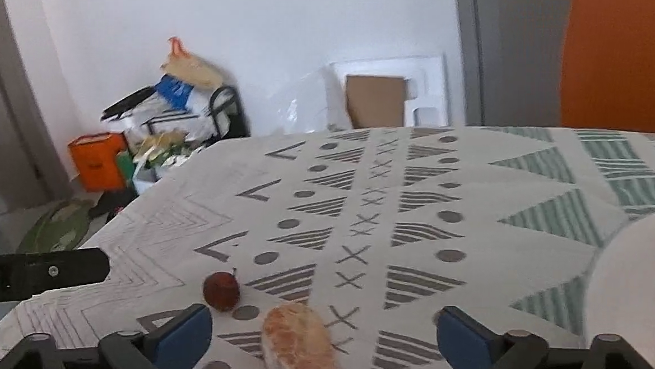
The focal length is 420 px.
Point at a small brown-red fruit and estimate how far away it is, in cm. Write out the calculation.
Pixel: (219, 289)
Edges: (221, 272), (221, 311)
Span in the image = 311 - 272 = 39 px
Real span ≈ 2.6 cm
Depth = focal length · real span / span in the image = 420 · 2.6 / 39 = 28.0 cm
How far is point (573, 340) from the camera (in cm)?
18.7
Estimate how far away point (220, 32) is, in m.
1.729
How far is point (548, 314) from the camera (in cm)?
20.4
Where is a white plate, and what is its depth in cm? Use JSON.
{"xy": [630, 301], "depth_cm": 17.4}
